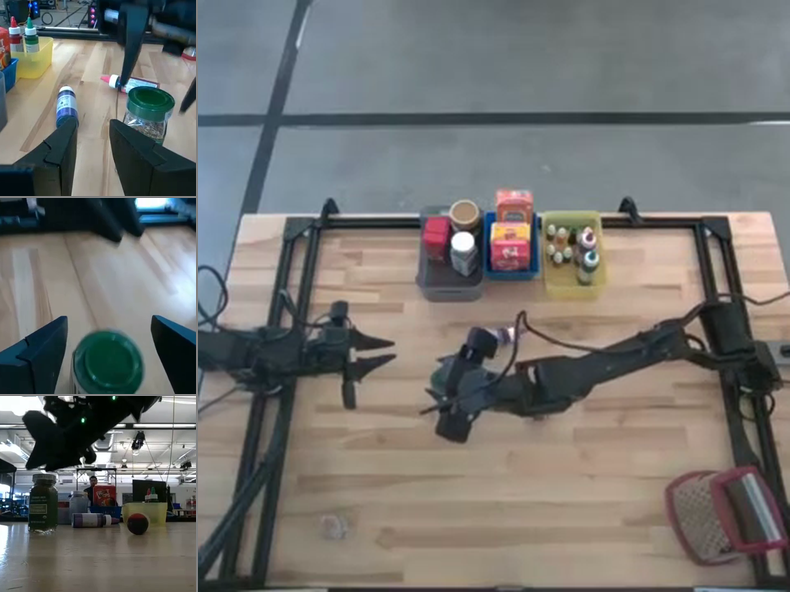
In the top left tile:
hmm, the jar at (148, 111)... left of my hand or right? Easy: right.
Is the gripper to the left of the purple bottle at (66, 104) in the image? No.
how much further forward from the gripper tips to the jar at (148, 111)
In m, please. 0.06 m more.
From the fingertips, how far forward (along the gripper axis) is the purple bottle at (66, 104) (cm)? 18 cm along the approach axis.
